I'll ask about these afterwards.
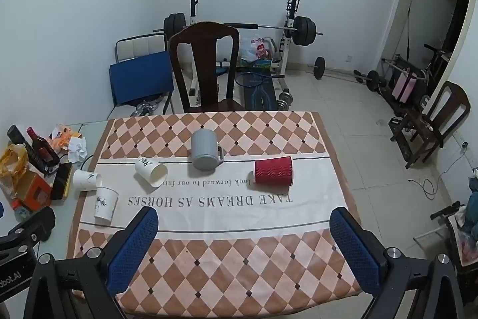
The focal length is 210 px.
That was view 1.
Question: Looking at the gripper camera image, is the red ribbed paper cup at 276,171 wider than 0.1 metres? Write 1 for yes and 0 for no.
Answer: 0

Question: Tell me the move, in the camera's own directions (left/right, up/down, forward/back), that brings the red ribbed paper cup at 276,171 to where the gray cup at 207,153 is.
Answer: Left: 0.191 metres, then up: 0.050 metres, then forward: 0.018 metres.

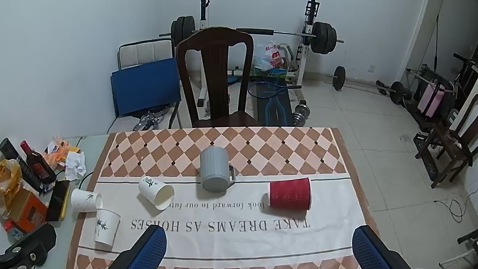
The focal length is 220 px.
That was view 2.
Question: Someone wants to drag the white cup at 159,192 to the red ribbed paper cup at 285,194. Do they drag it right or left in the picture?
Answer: Right.

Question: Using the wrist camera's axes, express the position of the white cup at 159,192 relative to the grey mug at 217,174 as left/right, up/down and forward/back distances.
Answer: Left: 0.153 metres, then down: 0.047 metres, then back: 0.032 metres.

